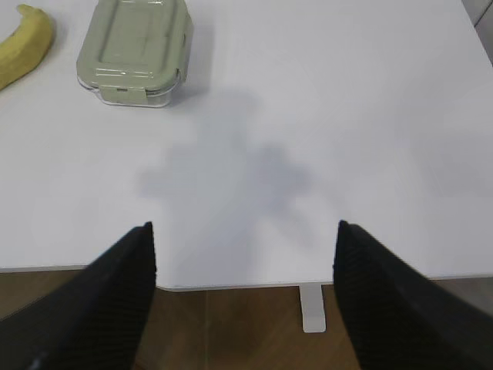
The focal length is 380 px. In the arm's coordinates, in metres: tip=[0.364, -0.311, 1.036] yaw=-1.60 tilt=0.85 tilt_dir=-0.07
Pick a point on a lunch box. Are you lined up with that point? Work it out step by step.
Lunch box: pixel (136, 50)
Spot straight below the gripper: (219, 334)
Offset right in the image: about -0.096 m
Offset up in the image: about 0.246 m
Image right, in the arm's axes = (cos(yaw), sin(yaw)) = (cos(-1.60), sin(-1.60)) = (-0.029, -1.000)
Image up, in the arm's axes = (-sin(yaw), cos(yaw)) = (1.000, -0.029)
Move = offset right * image right + offset up * image up = -0.096 * (-0.029, -1.000) + 0.246 * (1.000, -0.029) = (0.249, 0.089) m
Goal = tip + move = (0.364, -0.311) + (0.249, 0.089) = (0.613, -0.222) m
Distance to move = sqrt(0.249^2 + 0.089^2) = 0.264 m
Lined up (within 0.02 m)? 0.264 >= 0.02, so no
